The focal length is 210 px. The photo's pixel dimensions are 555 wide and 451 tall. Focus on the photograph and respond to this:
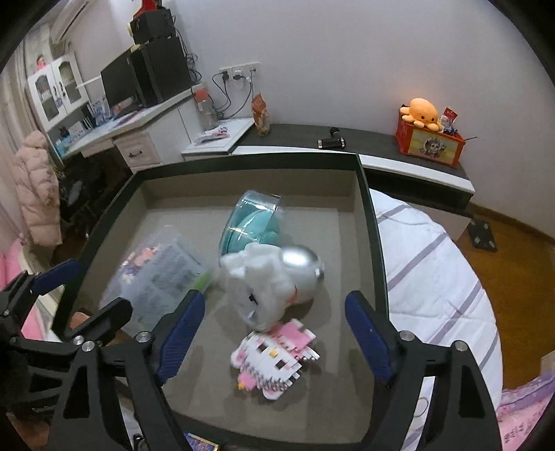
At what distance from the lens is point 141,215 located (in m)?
0.254

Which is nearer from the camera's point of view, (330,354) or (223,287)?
(330,354)

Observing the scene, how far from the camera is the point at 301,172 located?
0.213 meters

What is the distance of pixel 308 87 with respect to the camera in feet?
2.928

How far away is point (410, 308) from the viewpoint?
0.467 ft

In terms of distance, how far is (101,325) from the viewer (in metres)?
0.082

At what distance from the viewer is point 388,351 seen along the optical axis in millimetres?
62

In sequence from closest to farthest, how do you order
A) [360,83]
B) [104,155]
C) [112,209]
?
[112,209] < [360,83] < [104,155]

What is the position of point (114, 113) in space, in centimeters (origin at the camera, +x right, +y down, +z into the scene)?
(-139.2, -109.0, 124.7)

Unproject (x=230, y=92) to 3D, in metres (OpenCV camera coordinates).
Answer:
(-0.245, -0.841, 1.012)

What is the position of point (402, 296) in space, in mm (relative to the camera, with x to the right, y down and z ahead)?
(107, 49, 150)

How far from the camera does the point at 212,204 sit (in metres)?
0.250

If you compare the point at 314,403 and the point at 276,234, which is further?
the point at 276,234

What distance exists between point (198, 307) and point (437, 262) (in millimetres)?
205

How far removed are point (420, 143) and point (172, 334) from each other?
1.066 m

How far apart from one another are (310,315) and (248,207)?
95 millimetres

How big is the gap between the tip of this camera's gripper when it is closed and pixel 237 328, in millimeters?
53

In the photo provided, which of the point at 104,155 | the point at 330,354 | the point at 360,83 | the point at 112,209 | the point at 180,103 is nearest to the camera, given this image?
the point at 330,354

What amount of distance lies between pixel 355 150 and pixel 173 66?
105.2cm

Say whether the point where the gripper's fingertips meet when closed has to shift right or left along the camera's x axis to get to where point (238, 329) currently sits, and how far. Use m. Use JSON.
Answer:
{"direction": "left", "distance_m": 0.029}

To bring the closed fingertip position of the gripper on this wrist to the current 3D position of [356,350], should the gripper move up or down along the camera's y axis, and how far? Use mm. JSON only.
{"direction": "down", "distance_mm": 46}

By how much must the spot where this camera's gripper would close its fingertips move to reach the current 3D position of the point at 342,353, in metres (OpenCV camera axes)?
(0.049, 0.047, 0.004)

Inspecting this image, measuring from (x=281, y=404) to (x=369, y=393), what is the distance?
0.063m

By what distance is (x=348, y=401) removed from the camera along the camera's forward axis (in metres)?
0.110

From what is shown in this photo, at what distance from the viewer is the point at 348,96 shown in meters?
0.864

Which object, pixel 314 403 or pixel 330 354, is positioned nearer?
pixel 314 403

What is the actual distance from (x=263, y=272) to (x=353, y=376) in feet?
0.330
